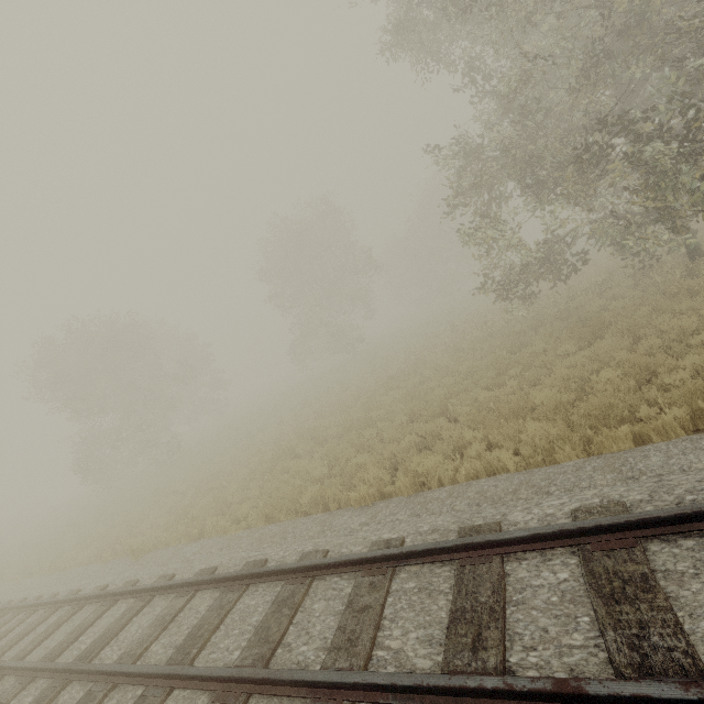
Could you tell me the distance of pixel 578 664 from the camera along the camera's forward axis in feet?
9.03

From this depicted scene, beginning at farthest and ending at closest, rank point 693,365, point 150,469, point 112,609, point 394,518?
point 150,469 → point 112,609 → point 693,365 → point 394,518

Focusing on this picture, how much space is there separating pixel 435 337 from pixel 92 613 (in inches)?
757

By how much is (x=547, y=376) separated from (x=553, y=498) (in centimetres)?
550

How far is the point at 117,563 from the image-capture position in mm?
10531

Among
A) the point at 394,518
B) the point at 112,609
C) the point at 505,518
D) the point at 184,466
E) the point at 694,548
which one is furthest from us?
the point at 184,466

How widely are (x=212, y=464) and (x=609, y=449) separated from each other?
17.5 m

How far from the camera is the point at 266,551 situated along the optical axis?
22.2 feet

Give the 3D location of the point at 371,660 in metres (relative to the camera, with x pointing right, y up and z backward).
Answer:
(0.20, -3.16, -3.61)

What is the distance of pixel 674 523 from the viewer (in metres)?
3.34

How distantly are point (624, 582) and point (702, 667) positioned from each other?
743 millimetres

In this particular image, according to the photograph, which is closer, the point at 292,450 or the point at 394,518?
the point at 394,518

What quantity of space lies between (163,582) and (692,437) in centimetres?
923

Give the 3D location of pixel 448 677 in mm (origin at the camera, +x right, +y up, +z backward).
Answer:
(789, -2664, -2885)

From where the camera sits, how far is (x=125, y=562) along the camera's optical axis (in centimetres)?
1026

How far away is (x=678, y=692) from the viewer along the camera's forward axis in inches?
85.9

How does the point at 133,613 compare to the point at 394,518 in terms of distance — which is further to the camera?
the point at 133,613

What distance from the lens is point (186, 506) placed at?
12.5 m

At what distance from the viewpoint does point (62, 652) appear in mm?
6691

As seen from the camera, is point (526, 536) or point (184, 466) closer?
point (526, 536)

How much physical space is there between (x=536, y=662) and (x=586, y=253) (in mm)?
14292

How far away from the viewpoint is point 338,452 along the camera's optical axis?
11.1 meters

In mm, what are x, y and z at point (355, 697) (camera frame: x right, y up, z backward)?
(35, -3185, -3240)
